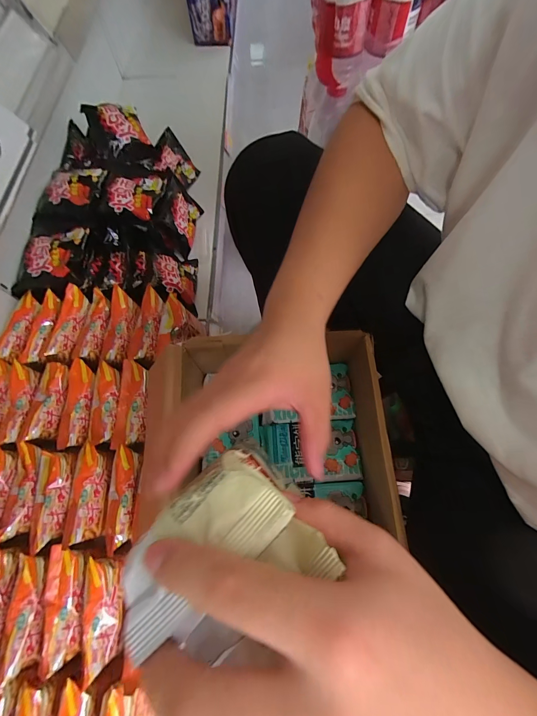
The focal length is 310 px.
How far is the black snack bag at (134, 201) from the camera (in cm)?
64.3
